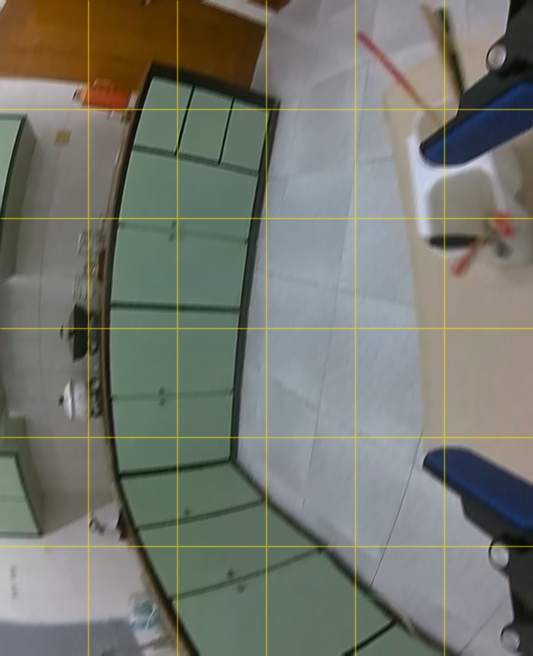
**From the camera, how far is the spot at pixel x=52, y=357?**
About 194 cm

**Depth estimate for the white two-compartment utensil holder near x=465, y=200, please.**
About 28 cm

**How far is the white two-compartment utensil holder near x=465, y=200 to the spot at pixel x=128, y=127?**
About 164 cm

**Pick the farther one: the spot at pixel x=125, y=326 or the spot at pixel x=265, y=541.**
The spot at pixel x=125, y=326

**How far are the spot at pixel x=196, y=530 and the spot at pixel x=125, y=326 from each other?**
About 102 cm

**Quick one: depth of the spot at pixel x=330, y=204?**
About 137 cm

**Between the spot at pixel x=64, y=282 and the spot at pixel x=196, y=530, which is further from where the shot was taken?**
The spot at pixel x=64, y=282

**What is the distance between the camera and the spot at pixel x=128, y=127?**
About 140 cm

